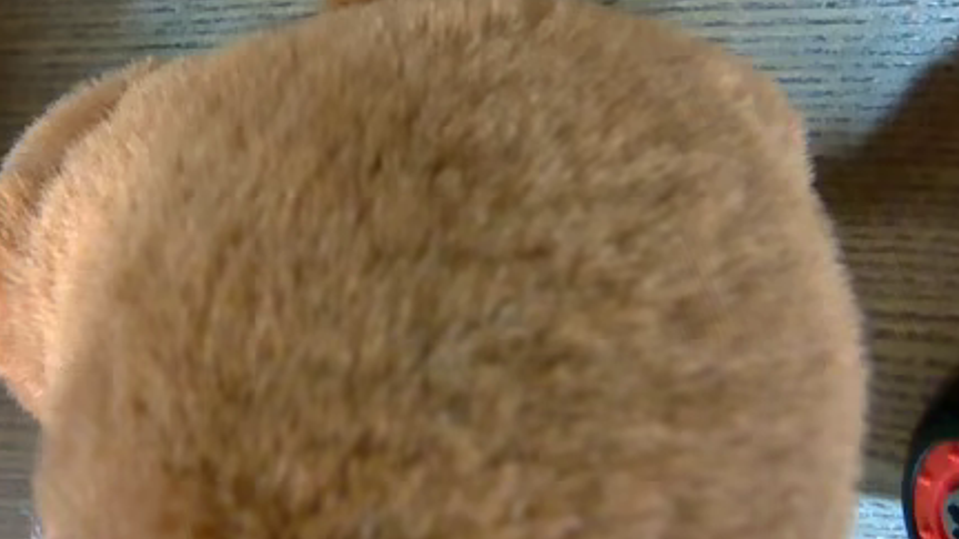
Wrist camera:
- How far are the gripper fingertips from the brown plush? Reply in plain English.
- My estimate: 4.6 cm.
